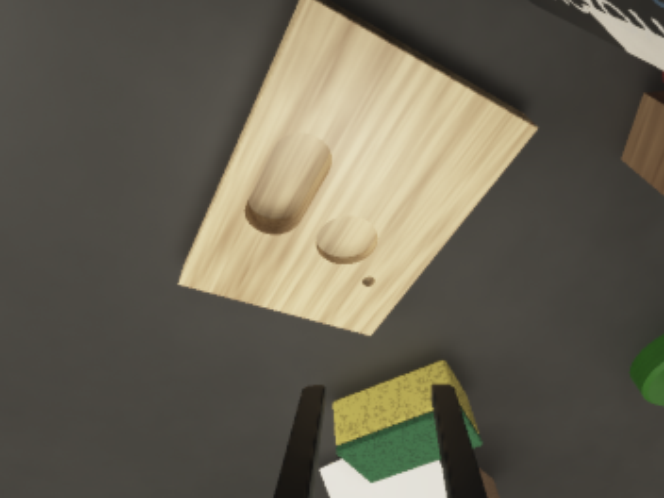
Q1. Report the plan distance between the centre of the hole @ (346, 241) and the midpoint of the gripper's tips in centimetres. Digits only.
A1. 2.8

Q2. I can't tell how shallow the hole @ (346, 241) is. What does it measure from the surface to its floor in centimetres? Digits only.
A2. 0.6

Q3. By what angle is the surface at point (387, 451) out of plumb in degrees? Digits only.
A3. 90

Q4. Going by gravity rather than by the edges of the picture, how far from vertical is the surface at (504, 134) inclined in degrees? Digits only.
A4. 90

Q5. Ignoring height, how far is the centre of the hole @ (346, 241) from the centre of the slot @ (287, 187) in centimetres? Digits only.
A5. 4.4

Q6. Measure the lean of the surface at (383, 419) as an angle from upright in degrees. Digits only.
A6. 1

